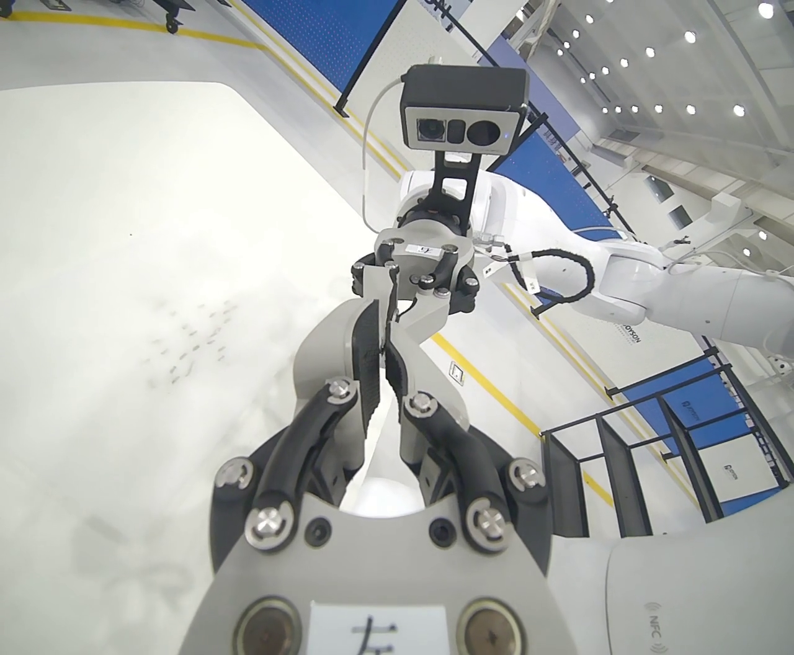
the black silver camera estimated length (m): 0.065
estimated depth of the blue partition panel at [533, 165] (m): 2.597
